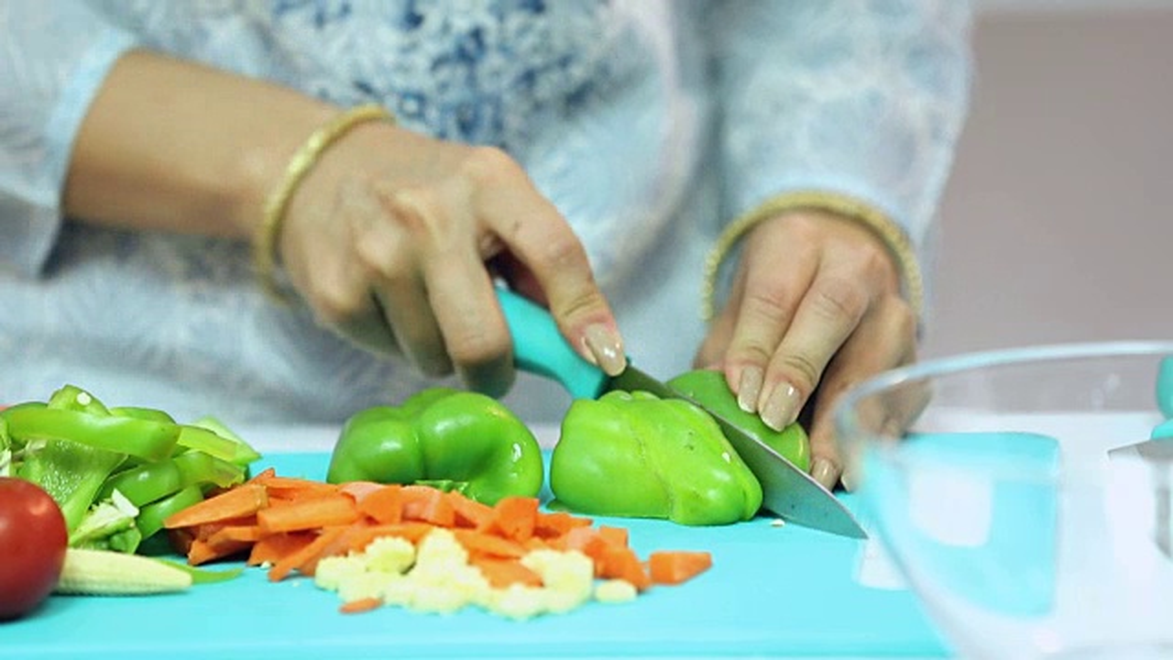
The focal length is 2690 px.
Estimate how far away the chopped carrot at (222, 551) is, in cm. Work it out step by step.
Edge pixels: (189, 547), (250, 548)
Physical size ≈ 2.1 cm
Size in the image = √((250 - 189)² + (548 - 547)²) = 61 px
Distance from the camera = focal length × physical size / size in the image = 2690 × 2.1 / 61 = 92.6 cm
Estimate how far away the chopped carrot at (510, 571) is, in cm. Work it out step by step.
Edge pixels: (471, 560), (541, 585)
Physical size ≈ 2.4 cm
Size in the image = √((541 - 471)² + (585 - 560)²) = 74 px
Distance from the camera = focal length × physical size / size in the image = 2690 × 2.4 / 74 = 87.2 cm
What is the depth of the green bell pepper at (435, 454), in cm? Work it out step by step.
Edge pixels: (338, 437), (543, 465)
Physical size ≈ 7.7 cm
Size in the image = √((543 - 338)² + (465 - 437)²) = 207 px
Distance from the camera = focal length × physical size / size in the image = 2690 × 7.7 / 207 = 100.1 cm
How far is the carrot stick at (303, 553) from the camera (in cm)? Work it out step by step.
Edge pixels: (269, 578), (348, 527)
Physical size ≈ 3.1 cm
Size in the image = √((348 - 269)² + (578 - 527)²) = 94 px
Distance from the camera = focal length × physical size / size in the image = 2690 × 3.1 / 94 = 88.7 cm
